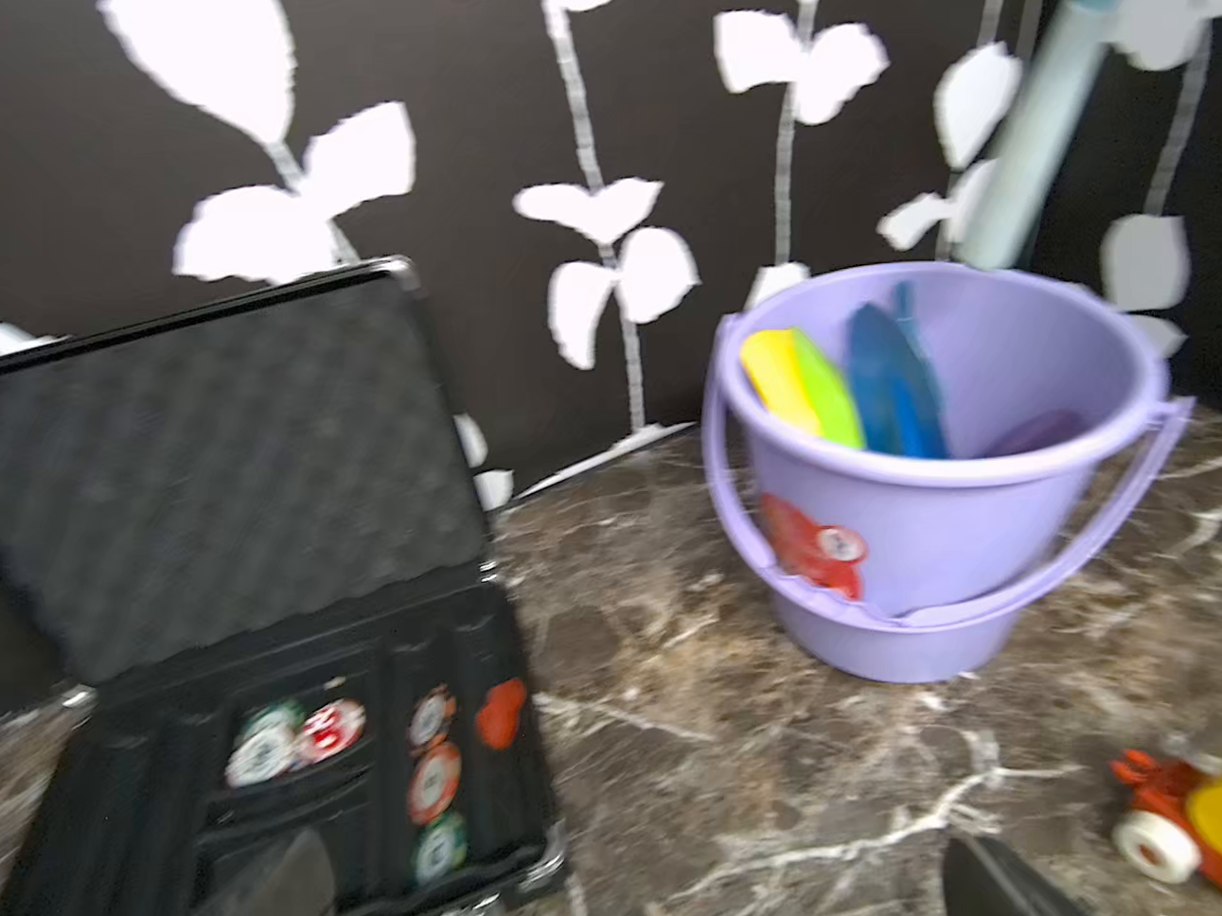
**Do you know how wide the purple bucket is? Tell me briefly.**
roughly 23.4 centimetres

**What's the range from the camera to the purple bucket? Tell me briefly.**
31.5 centimetres or so.

